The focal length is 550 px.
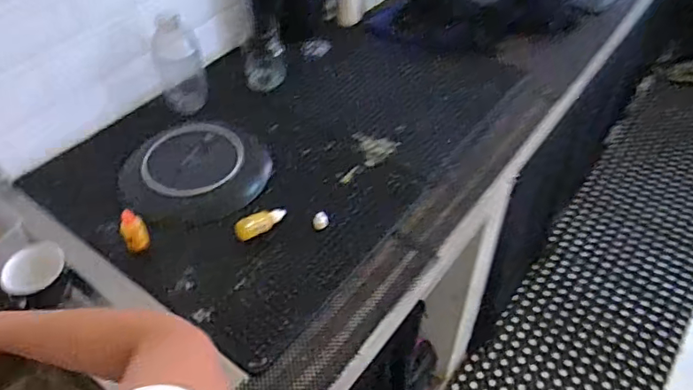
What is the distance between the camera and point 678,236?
6.029ft

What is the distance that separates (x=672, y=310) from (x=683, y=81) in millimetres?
1009

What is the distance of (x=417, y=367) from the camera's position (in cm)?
135.9

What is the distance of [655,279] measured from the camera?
176.9 cm

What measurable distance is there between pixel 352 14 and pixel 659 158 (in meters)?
1.413

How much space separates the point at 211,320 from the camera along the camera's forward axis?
0.762 meters

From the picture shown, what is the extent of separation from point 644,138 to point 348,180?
1.626 m

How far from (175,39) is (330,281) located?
0.555 meters

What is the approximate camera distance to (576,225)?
1913mm

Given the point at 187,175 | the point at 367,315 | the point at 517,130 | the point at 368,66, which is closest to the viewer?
the point at 367,315

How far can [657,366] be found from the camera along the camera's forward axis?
1584mm

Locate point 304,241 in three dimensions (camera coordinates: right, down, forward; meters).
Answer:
(-0.066, 0.073, 0.862)

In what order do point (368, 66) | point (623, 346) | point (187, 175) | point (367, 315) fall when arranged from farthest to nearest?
point (623, 346), point (368, 66), point (187, 175), point (367, 315)

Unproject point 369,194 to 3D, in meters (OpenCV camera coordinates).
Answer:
(0.040, -0.001, 0.923)

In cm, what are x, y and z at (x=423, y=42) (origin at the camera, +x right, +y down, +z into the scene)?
(17.5, -34.9, 124.8)

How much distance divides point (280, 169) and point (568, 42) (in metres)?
0.745

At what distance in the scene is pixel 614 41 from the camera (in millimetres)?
1343

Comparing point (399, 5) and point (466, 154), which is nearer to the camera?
point (466, 154)

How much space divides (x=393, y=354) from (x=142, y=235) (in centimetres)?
42.9

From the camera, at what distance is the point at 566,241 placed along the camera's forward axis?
187.8cm

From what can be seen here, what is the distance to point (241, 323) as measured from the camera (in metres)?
0.758

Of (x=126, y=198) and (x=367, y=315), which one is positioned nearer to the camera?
(x=367, y=315)

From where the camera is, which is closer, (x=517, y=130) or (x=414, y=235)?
(x=414, y=235)
